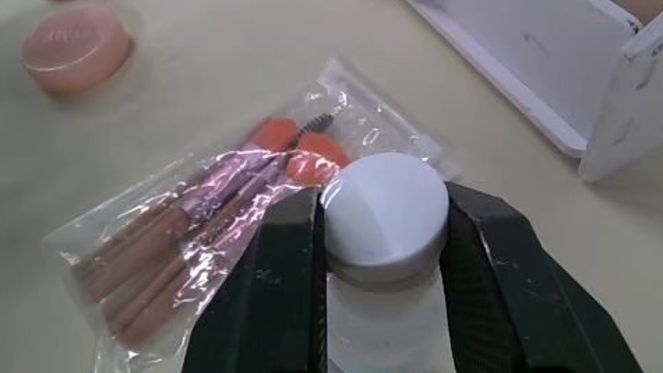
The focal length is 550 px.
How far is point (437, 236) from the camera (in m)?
0.09
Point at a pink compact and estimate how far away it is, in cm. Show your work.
Position in the image: (76, 46)
Opposite edges: (33, 77), (119, 20)
Span in pixels = √((119 - 33)² + (77 - 20)²) = 103 px
Physical span ≈ 4.9 cm
Depth = focal length × physical span / span in pixels = 550 × 4.9 / 103 = 26.2 cm
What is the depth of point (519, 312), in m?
0.06
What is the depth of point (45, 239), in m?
0.21
